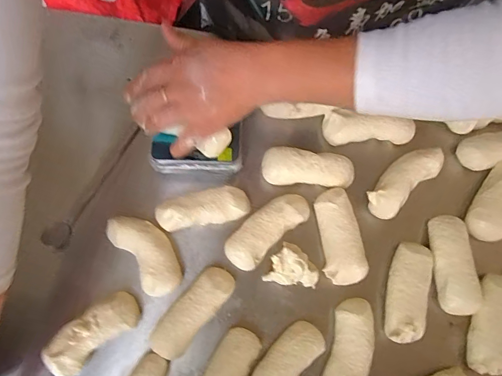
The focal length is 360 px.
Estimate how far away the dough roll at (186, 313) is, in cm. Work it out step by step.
Endpoints: (226, 270), (156, 354)
Physical size ≈ 11.8 cm
Size in the image = sqrt((226 - 156)^2 + (354 - 270)^2) = 109 px
Distance = focal length * physical size / size in the image = 360 * 11.8 / 109 = 39.0 cm
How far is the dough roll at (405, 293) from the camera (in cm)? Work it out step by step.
Endpoints: (414, 243), (400, 344)
Physical size ≈ 11.7 cm
Size in the image = sqrt((414 - 400)^2 + (344 - 243)^2) = 102 px
Distance = focal length * physical size / size in the image = 360 * 11.7 / 102 = 41.3 cm
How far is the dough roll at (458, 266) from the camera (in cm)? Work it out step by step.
Endpoints: (446, 215), (463, 316)
Physical size ≈ 11.8 cm
Size in the image = sqrt((463 - 446)^2 + (316 - 215)^2) = 102 px
Distance = focal length * physical size / size in the image = 360 * 11.8 / 102 = 41.6 cm
